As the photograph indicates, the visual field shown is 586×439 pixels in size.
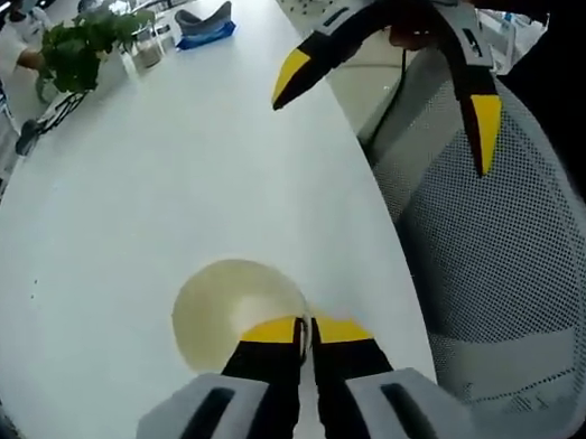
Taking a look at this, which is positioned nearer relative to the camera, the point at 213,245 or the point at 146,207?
the point at 213,245

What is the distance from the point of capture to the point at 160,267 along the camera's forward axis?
0.778 feet

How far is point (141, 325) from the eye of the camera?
0.679ft

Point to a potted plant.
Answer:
[80,44]

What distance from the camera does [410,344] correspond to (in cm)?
19.0

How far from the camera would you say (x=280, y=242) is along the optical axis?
24.5 cm

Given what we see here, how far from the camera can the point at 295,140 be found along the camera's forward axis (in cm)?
30.6

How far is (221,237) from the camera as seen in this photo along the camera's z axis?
250 mm

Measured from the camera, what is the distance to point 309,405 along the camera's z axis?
171 mm

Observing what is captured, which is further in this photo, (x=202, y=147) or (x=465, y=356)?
(x=202, y=147)

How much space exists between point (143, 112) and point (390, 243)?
0.49 m

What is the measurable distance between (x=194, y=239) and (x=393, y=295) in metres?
0.22

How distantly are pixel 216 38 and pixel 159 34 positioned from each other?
196 millimetres

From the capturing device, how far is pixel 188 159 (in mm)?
303

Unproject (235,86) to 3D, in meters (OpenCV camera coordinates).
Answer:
(-0.108, -0.241, 0.377)

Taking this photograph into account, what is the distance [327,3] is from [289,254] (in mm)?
4572

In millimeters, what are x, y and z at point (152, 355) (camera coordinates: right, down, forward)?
(-153, 149, 192)

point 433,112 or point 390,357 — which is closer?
point 390,357
